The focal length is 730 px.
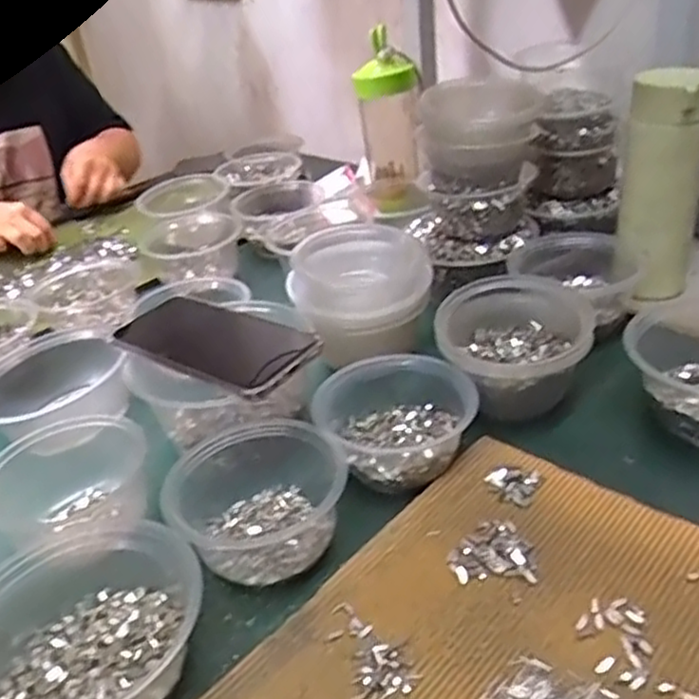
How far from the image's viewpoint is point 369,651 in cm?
39.7

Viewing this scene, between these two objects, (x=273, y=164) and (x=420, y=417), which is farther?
(x=273, y=164)

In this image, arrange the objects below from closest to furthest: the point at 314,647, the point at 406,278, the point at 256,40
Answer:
the point at 314,647
the point at 406,278
the point at 256,40

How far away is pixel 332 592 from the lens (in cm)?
43.8

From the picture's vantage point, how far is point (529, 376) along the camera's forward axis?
52.2cm

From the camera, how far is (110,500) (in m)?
0.54

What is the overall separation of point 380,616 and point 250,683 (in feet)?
0.26

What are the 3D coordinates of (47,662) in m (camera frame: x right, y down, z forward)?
(-0.169, 0.175, 0.407)

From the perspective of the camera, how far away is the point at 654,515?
452 millimetres

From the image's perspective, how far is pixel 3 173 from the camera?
105.3 centimetres

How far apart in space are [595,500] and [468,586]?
10.9cm

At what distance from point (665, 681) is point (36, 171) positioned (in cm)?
105.4

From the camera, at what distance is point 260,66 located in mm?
1292

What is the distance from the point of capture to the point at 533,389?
0.54m

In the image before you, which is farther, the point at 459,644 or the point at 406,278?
the point at 406,278

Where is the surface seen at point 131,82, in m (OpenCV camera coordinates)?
(-0.509, -0.624, 1.698)

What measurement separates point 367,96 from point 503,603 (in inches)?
24.72

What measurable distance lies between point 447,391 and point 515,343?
0.307ft

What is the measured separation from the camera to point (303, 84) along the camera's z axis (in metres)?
1.24

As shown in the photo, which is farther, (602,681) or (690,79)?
(690,79)

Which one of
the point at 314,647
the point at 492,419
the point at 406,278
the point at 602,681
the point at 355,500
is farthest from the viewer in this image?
the point at 406,278

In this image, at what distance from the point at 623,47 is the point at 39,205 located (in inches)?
33.31

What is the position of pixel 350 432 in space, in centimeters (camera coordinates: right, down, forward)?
(0.1, 6.3, 55.1)
